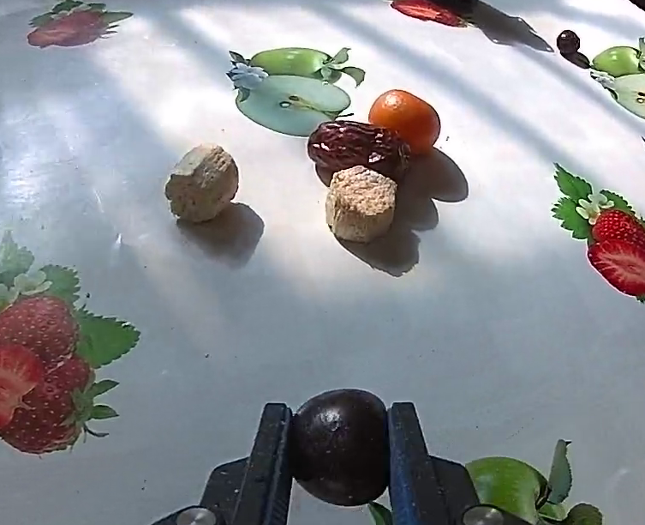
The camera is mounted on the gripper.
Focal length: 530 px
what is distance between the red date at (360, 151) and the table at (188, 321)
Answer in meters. 0.097 m.
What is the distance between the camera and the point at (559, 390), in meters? 0.173 m.
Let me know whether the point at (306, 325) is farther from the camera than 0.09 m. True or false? True.
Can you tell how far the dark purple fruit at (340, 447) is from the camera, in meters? 0.107 m.
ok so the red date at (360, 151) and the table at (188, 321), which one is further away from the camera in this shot The red date.
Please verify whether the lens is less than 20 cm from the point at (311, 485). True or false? True.
